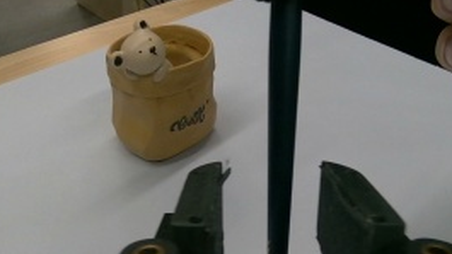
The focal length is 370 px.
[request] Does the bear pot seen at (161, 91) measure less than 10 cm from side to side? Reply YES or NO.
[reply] YES
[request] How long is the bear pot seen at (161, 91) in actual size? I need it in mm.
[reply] 104 mm
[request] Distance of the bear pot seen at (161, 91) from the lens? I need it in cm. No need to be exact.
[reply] 25 cm
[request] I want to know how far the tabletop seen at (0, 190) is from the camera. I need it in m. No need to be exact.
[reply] 0.27 m
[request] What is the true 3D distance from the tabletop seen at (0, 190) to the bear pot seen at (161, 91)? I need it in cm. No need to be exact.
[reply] 14 cm
